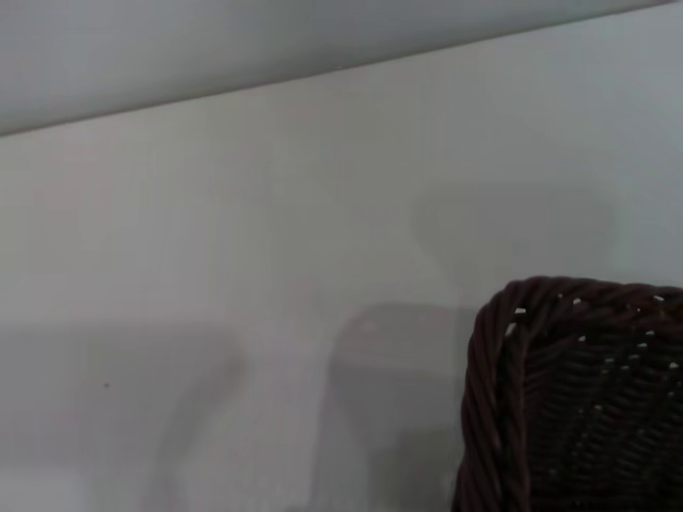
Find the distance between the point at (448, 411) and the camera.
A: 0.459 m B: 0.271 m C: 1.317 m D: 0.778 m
B
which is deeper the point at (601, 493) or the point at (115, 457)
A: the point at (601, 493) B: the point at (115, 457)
B
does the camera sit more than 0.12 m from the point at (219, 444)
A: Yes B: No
A
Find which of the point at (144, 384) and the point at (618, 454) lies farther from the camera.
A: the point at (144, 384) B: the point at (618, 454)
A
